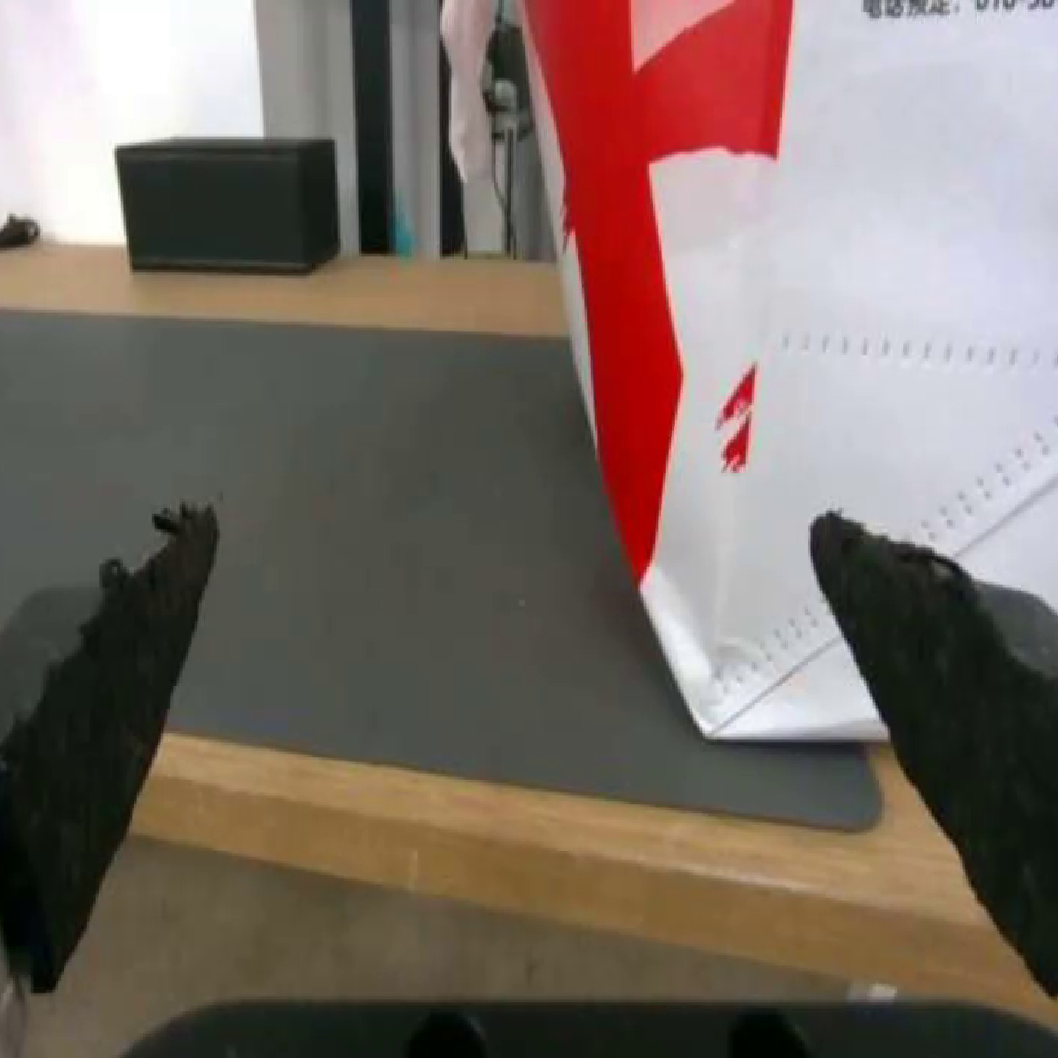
Judging from the image, the black rectangular box @ column 210, row 204 is about 22 centimetres long.
The 3D distance between the black rectangular box @ column 210, row 204 and the big red-and-white takeout bag @ column 865, row 223 comes to 69 centimetres.
The black rectangular box @ column 210, row 204 appears at a camera distance of 74 centimetres.
